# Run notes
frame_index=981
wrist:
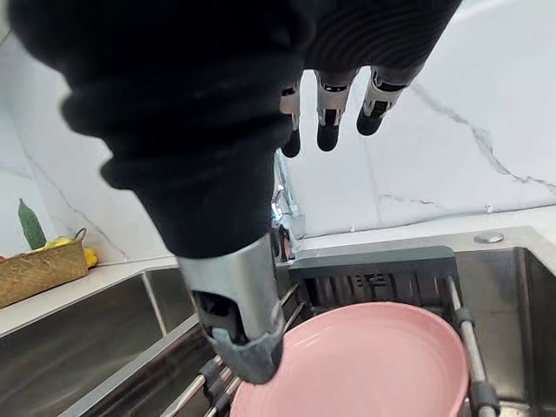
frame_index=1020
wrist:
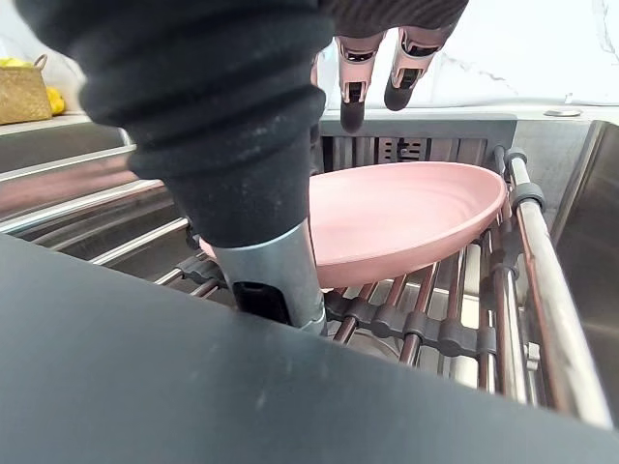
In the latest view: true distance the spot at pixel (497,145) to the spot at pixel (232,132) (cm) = 34
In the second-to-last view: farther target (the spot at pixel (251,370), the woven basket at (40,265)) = woven basket at (40,265)
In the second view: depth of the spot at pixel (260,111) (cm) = 5
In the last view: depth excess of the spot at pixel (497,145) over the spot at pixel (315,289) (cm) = 22
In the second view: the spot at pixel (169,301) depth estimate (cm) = 6
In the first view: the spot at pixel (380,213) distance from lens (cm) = 44
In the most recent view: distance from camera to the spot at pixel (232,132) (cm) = 5
